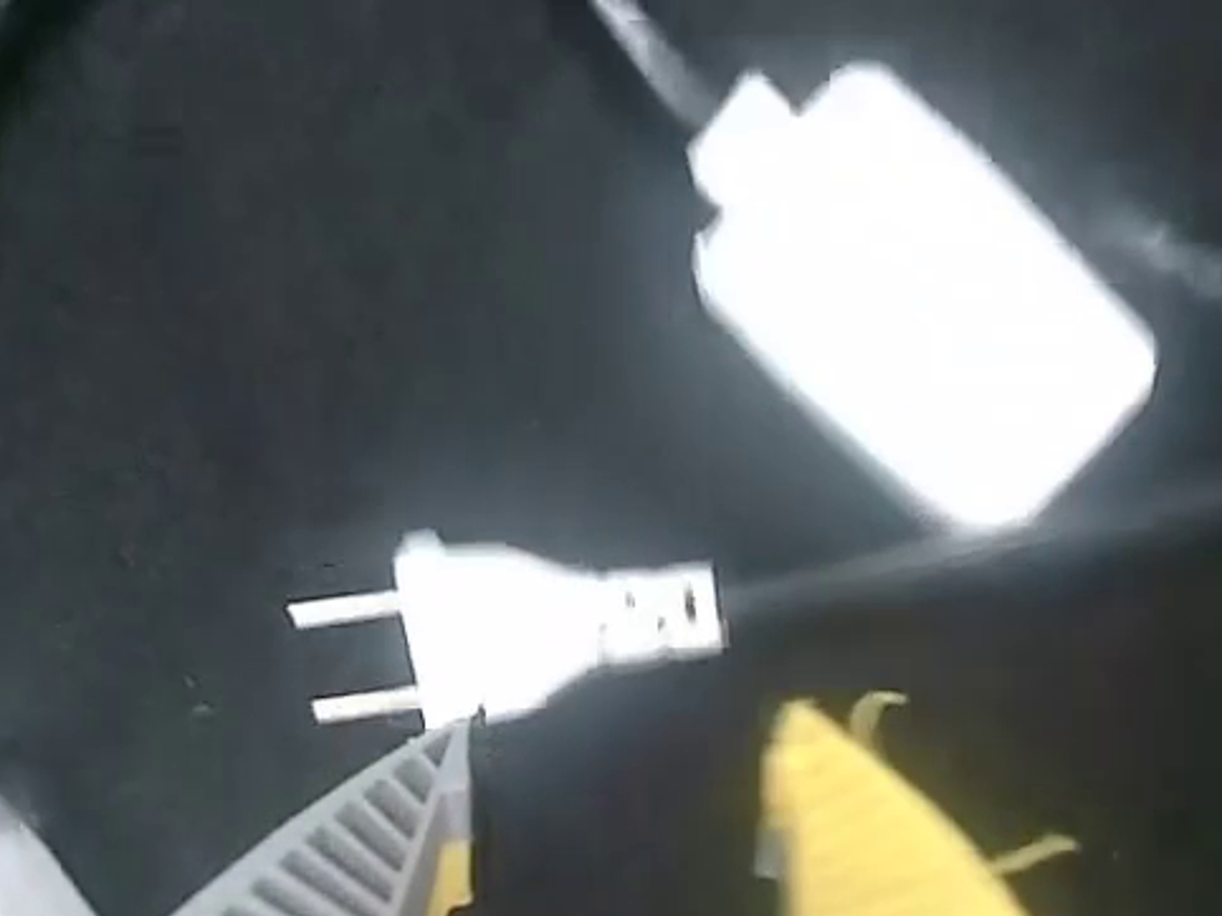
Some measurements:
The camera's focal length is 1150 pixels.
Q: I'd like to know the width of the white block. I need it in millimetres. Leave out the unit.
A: 35
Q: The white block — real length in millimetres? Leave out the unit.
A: 62
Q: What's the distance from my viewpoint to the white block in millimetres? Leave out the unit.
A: 138
